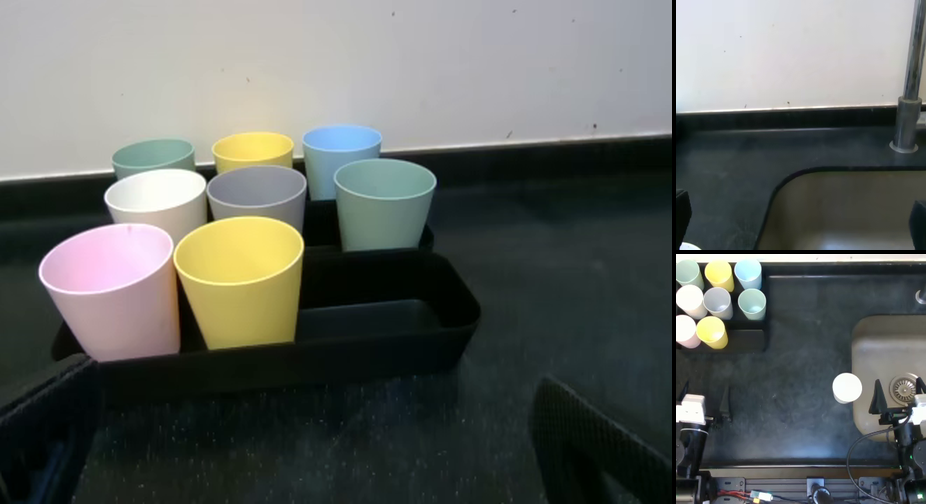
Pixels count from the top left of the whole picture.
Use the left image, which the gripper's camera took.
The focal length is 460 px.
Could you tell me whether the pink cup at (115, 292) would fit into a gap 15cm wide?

yes

